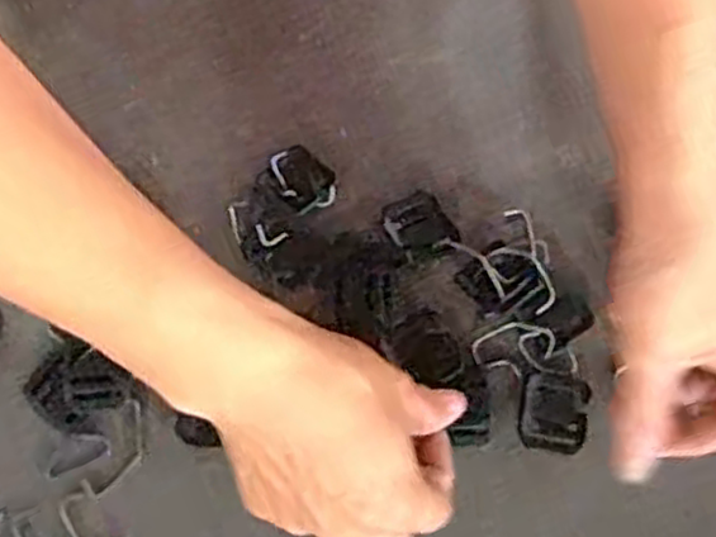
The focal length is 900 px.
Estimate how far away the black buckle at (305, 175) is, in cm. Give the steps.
Opposite edges: (272, 155), (333, 204)
Physical size ≈ 3.8 cm
Size in pixels = sqrt((333 - 272)^2 + (204 - 155)^2) = 78 px
Depth = focal length * physical size / size in pixels = 900 * 3.8 / 78 = 43.8 cm
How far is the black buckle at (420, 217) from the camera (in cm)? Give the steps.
Opposite edges: (402, 198), (435, 252)
Physical size ≈ 3.0 cm
Size in pixels = sqrt((435 - 402)^2 + (252 - 198)^2) = 63 px
Depth = focal length * physical size / size in pixels = 900 * 3.0 / 63 = 42.9 cm
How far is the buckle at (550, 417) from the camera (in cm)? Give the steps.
Opposite edges: (555, 371), (555, 453)
Physical size ≈ 3.7 cm
Size in pixels = 453 - 371 = 82 px
Depth = focal length * physical size / size in pixels = 900 * 3.7 / 82 = 40.6 cm
